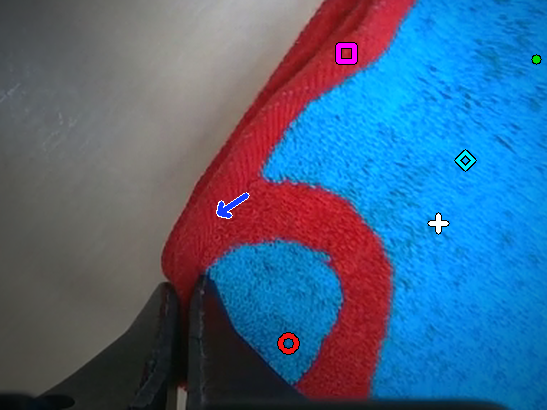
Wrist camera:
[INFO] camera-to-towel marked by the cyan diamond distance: 150 millimeters
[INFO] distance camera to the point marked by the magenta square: 137 millimeters
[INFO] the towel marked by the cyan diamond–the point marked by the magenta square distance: 42 millimeters
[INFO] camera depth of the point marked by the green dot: 146 millimeters
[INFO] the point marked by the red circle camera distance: 154 millimeters
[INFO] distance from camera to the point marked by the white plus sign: 152 millimeters
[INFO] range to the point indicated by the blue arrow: 143 millimeters
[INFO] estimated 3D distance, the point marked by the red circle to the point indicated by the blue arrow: 41 millimeters
